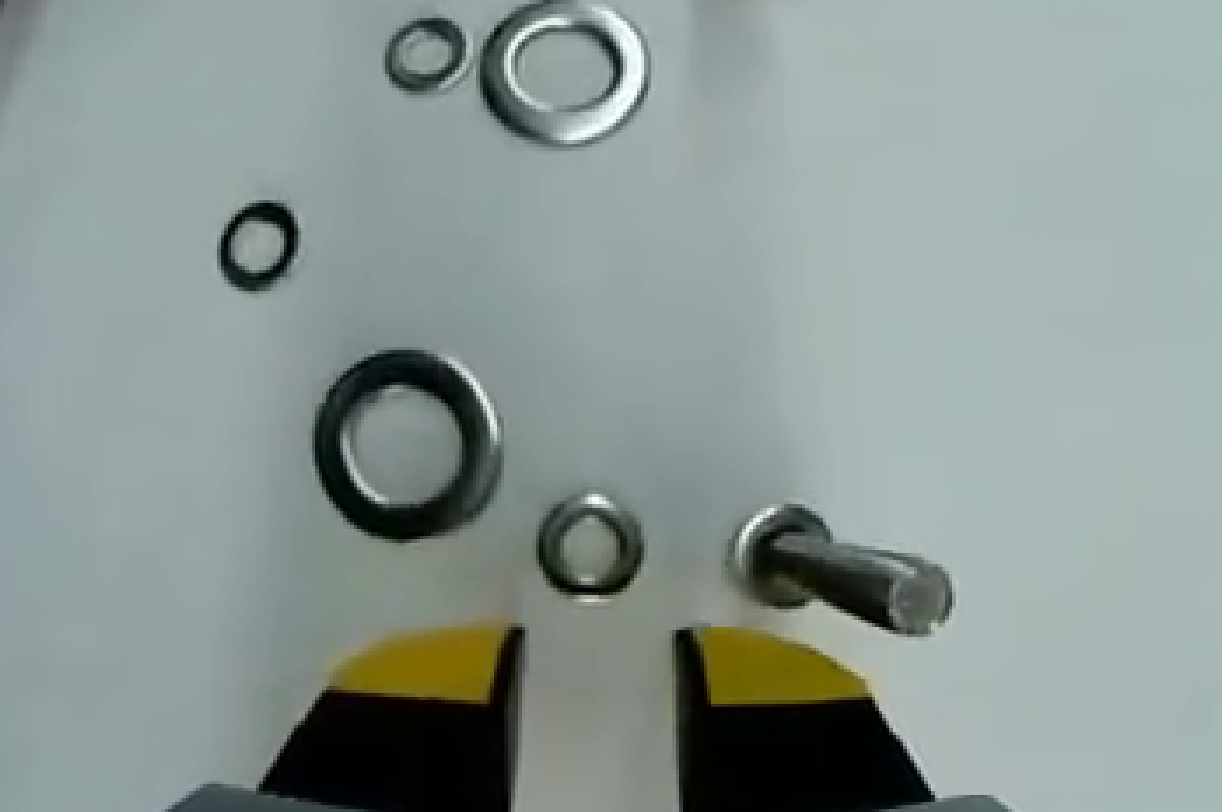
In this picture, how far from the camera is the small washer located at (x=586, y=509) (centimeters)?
13 centimeters
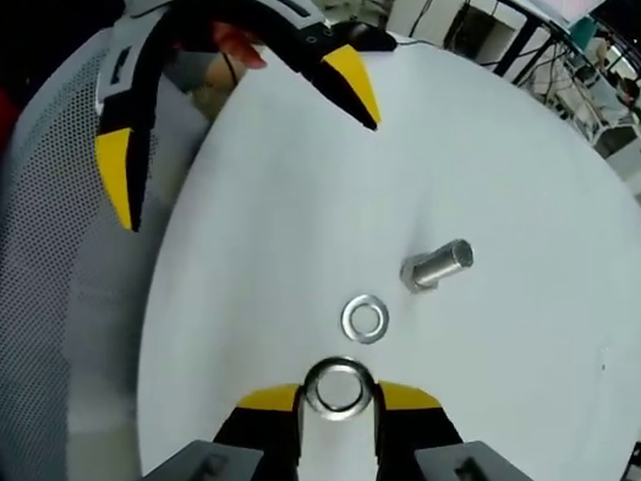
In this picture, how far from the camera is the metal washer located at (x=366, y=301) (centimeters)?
19 centimeters
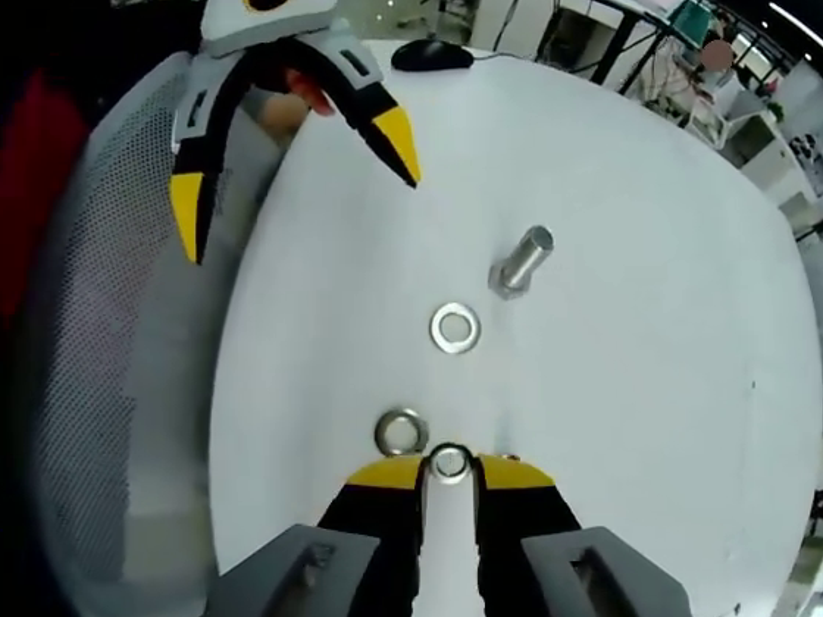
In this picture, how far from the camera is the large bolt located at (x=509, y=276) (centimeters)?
21 centimeters
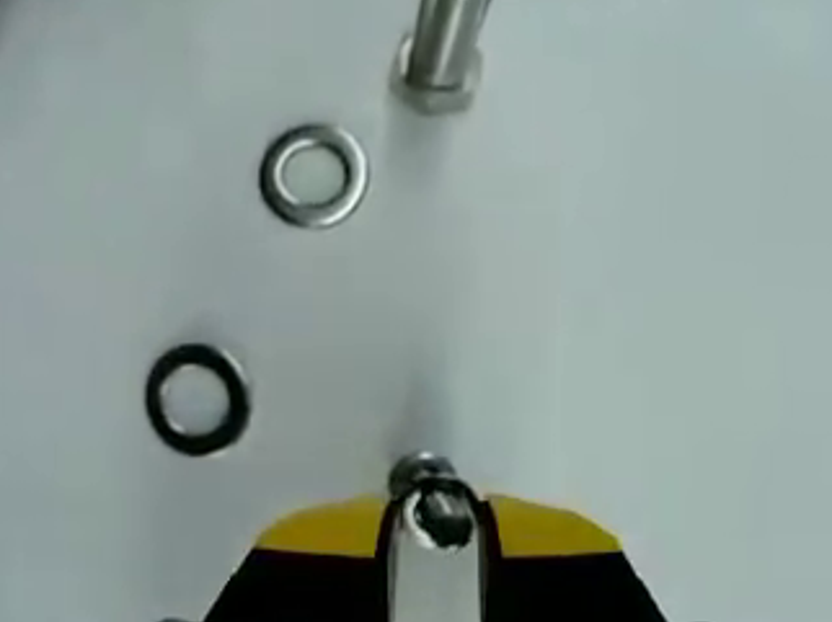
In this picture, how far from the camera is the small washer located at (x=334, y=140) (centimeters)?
18 centimeters
